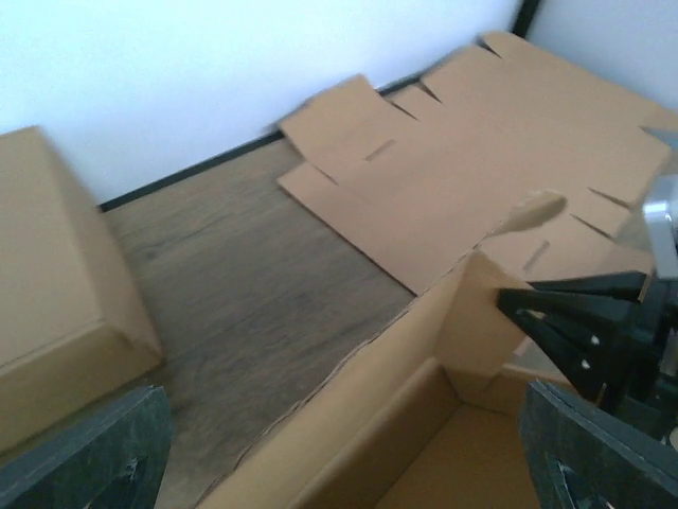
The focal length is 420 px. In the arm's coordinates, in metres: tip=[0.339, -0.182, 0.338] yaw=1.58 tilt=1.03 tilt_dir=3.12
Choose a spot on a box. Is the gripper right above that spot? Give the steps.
Box: pixel (78, 336)
Going straight down, the gripper lands at: (332, 502)
Offset right in the picture ≈ -0.192 m
Offset up in the picture ≈ 0.101 m
Picture right, in the arm's axes = (cos(yaw), sin(yaw)) = (cos(1.58), sin(1.58)) = (-0.009, 1.000)
Picture up, in the arm's axes = (-sin(yaw), cos(yaw)) = (-1.000, -0.009)
Move = offset right × picture right + offset up × picture up = -0.192 × (-0.009, 1.000) + 0.101 × (-1.000, -0.009) = (-0.099, -0.193) m
New position = tip + move = (0.339, -0.182) + (-0.099, -0.193) = (0.240, -0.375) m
Distance to move = √((-0.099)² + (-0.193)²) = 0.217 m
Lined up (within 0.02 m)? 0.217 ≥ 0.02, so no
